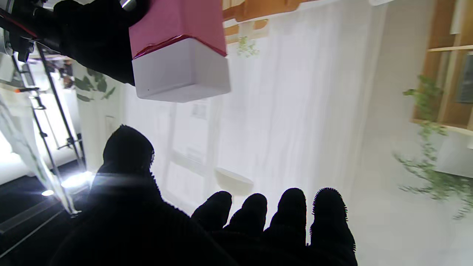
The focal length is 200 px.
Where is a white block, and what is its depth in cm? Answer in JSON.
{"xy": [181, 72], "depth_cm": 13.4}
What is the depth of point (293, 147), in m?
0.457
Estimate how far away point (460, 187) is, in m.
0.312
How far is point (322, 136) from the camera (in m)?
0.418
